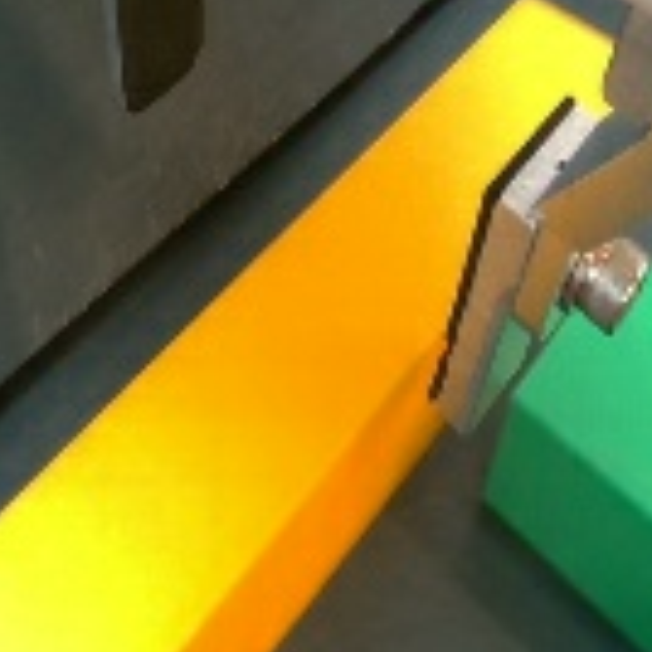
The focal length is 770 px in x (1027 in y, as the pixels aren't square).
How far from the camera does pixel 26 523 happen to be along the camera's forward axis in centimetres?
12.6

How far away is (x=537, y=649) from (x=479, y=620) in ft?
0.04

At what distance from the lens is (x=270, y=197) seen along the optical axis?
223 mm

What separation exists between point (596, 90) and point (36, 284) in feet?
0.46

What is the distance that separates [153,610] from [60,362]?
84 mm

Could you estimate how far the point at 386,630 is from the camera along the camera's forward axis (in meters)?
0.16

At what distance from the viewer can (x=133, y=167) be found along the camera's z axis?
19.6cm

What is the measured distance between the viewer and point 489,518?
0.17 meters

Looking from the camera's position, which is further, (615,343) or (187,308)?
(187,308)

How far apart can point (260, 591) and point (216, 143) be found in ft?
0.35

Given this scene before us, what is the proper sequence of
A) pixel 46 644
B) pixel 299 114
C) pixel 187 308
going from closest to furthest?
pixel 46 644 < pixel 187 308 < pixel 299 114

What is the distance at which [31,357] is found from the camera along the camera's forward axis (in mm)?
189

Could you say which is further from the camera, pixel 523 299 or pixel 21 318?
pixel 21 318

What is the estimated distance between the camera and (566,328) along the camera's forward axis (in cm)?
16.3

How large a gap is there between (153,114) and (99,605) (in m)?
0.11

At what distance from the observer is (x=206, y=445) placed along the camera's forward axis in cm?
13.7

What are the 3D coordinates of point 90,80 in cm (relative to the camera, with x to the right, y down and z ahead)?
(-6.0, -4.7, 18.9)

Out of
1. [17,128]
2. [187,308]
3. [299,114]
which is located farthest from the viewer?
[299,114]

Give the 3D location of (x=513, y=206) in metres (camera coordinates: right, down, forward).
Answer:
(0.027, -0.013, 0.116)

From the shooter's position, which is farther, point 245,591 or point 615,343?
point 615,343

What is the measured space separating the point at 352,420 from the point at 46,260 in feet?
0.29

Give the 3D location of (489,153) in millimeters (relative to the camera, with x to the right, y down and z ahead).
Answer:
(37, -30, 180)

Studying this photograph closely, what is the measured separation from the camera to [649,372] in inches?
6.26
